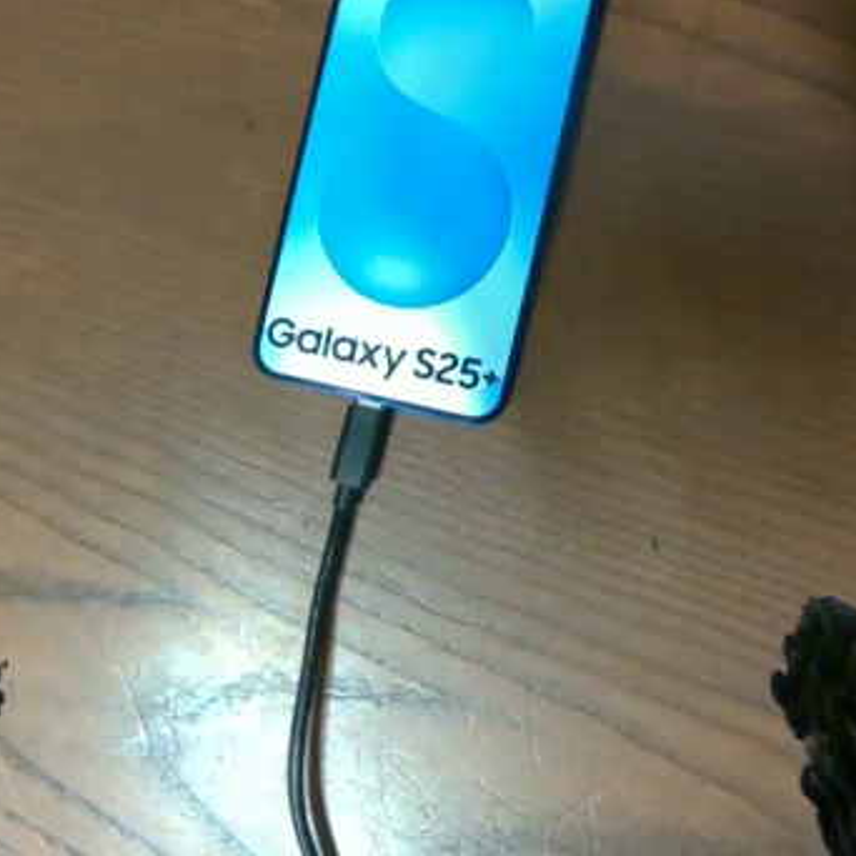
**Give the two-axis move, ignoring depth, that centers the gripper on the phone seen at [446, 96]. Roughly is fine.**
26 millimeters to the right and 54 millimeters up

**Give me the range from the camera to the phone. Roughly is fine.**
231 millimeters

